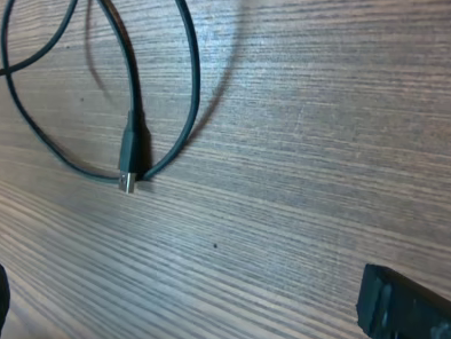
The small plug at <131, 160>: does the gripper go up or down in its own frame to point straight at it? Down
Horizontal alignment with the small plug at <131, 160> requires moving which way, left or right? Left
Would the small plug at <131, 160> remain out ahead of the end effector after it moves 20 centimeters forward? No
